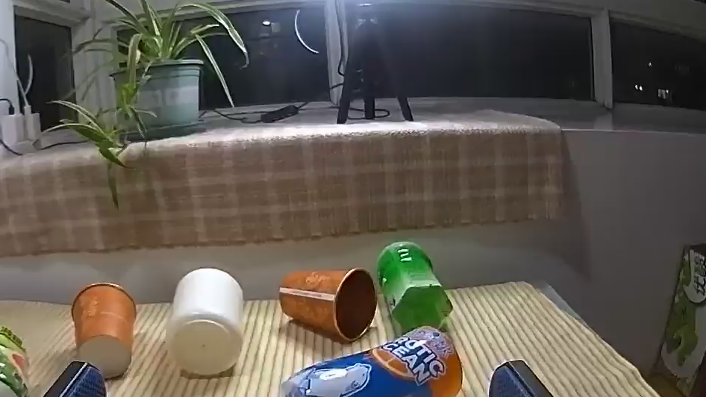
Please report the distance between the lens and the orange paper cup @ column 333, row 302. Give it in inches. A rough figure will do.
17
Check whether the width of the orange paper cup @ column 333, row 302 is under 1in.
no
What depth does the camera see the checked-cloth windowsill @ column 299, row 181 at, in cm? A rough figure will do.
55
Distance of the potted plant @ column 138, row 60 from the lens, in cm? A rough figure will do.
56
